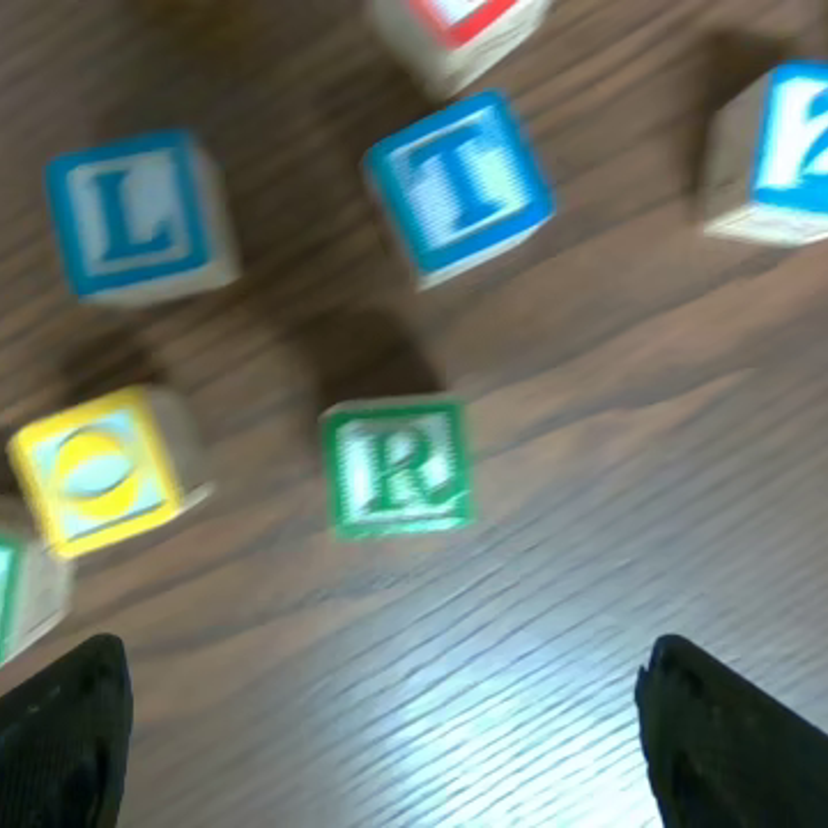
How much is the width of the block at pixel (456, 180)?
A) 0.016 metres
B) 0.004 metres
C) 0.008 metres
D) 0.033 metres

D)

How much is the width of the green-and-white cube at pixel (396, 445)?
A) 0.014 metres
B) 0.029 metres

B)

